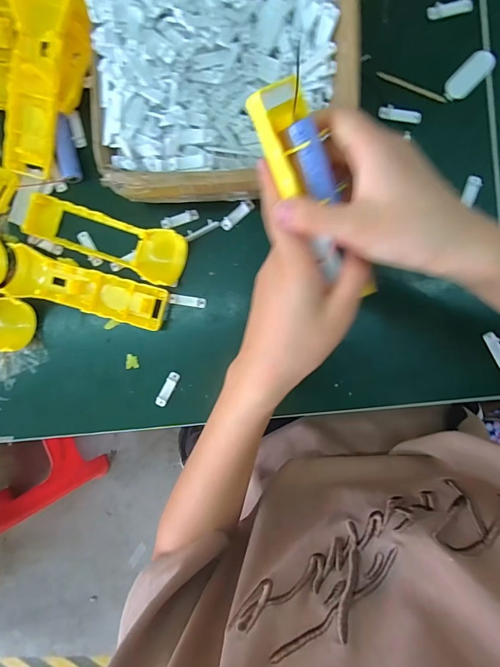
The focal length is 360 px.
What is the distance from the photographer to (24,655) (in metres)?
1.228

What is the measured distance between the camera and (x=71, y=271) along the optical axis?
363mm

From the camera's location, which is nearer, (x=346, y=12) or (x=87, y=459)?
(x=346, y=12)

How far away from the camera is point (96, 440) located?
113.0cm

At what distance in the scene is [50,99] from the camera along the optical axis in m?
0.342

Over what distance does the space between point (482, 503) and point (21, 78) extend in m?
0.522

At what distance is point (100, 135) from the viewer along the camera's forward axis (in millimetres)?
300

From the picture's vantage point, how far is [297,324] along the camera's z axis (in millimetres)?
237

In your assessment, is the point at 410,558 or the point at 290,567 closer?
the point at 410,558

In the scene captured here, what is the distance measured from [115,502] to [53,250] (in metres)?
1.064

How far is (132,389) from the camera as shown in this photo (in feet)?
1.239

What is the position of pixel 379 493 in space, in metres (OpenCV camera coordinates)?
(0.106, 0.131, 0.296)

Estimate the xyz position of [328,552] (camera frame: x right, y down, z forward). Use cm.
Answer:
(5.5, 15.4, 25.5)

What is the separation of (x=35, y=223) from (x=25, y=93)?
0.118 meters

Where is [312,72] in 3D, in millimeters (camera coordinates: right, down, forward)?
(53, -221, 306)

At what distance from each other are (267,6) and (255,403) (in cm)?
32.1

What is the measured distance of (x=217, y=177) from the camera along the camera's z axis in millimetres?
285

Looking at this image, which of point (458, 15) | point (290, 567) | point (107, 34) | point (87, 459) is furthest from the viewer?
point (87, 459)

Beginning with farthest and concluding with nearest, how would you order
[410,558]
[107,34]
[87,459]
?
[87,459]
[107,34]
[410,558]

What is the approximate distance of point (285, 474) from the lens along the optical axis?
362mm

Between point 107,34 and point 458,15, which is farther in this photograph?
point 458,15

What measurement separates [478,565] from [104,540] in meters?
1.291

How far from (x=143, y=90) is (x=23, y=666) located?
177.5 cm
